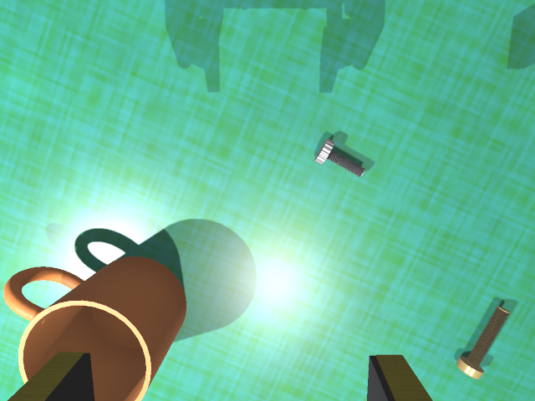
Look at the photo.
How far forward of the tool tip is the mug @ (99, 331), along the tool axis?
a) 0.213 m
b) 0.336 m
a)
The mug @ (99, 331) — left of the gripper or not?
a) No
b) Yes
b)
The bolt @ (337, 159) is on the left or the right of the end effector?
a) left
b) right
b)
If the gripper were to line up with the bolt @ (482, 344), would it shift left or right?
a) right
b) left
a)
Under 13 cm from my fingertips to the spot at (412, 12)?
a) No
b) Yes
a)
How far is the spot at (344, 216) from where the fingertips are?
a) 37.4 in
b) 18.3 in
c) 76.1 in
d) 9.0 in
d)
